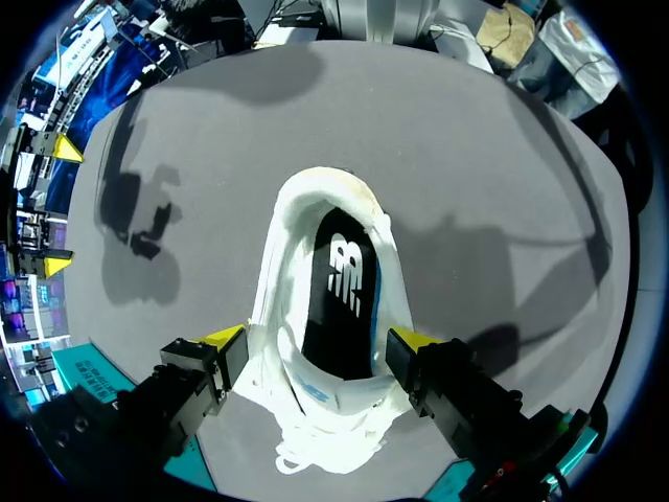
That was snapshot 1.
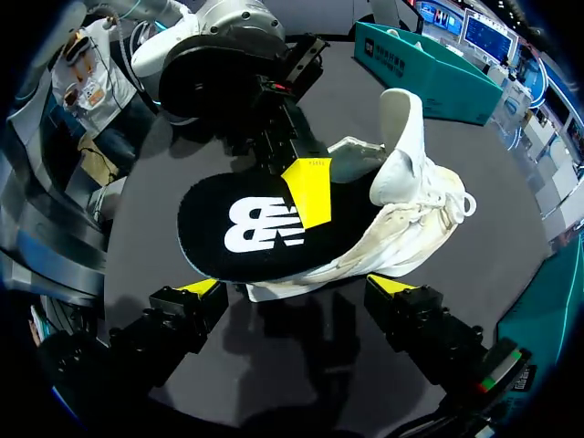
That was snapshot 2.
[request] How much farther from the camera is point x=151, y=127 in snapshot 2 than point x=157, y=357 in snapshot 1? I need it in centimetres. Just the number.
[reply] 13.8
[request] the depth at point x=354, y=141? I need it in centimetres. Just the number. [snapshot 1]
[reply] 21.2
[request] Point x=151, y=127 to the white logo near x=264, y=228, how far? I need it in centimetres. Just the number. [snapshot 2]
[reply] 50.4
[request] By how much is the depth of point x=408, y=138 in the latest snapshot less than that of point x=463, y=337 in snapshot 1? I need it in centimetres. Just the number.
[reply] 11.3
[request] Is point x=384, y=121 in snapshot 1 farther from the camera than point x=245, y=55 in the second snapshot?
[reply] Yes
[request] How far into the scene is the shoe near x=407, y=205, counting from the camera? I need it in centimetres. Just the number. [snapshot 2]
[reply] 10.3
